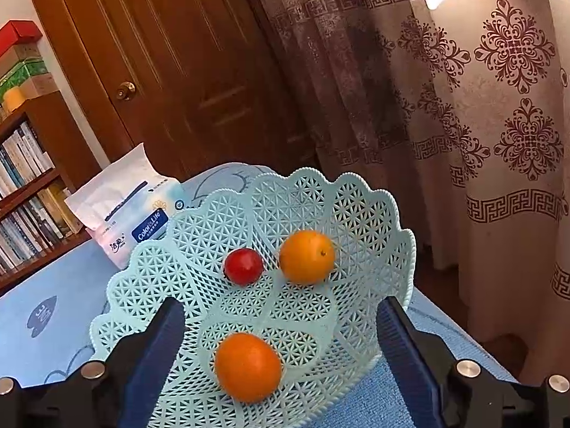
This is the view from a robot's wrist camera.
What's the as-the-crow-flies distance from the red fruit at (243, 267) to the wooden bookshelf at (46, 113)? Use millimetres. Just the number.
1098

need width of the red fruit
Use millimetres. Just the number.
30

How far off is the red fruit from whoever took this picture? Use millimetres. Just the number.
249

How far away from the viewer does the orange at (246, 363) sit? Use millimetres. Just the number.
158

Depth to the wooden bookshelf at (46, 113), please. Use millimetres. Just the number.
921

